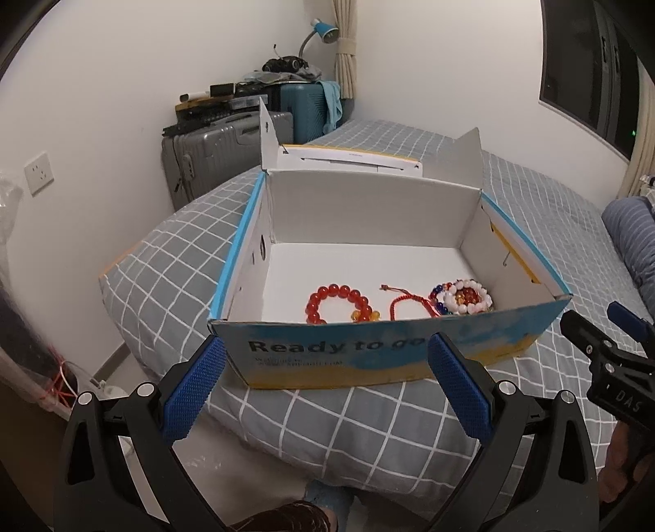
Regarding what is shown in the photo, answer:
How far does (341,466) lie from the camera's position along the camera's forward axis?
187mm

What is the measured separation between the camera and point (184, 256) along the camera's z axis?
0.34 m

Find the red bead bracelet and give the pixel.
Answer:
(339, 304)

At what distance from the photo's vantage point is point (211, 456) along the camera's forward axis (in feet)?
1.93

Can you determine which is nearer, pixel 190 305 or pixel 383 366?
pixel 383 366

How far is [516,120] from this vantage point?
79.9cm

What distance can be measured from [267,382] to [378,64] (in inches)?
54.90

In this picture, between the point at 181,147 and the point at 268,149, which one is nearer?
the point at 268,149

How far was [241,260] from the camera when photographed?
0.653ft

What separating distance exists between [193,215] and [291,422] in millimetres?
386

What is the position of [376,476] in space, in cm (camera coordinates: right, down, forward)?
(4.8, 19.7, 17.4)

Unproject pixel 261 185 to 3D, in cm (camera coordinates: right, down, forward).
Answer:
(-7.5, -9.8, 27.7)

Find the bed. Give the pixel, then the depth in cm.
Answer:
(532, 197), 72.9 cm

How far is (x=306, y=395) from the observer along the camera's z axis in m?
0.22

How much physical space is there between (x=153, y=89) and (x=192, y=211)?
1.805ft

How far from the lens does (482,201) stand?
32.8cm

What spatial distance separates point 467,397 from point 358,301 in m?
0.23

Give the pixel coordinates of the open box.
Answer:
[369, 360]

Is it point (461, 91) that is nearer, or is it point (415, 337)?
point (415, 337)

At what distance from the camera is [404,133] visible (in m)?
1.02
